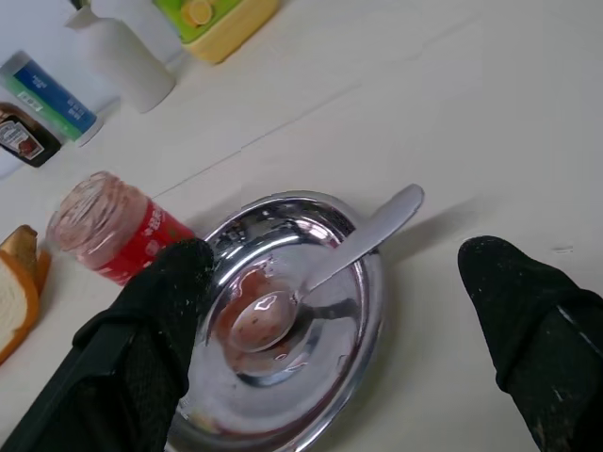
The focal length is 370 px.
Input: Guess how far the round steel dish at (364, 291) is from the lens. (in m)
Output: approx. 0.160 m
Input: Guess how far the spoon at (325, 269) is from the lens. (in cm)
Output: approx. 18.4 cm
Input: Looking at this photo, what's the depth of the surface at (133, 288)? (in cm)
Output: approx. 7.4 cm
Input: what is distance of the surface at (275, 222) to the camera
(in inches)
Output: approx. 8.7 in
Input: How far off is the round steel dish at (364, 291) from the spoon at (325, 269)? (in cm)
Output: approx. 2.9 cm
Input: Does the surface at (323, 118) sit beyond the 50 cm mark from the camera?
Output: no
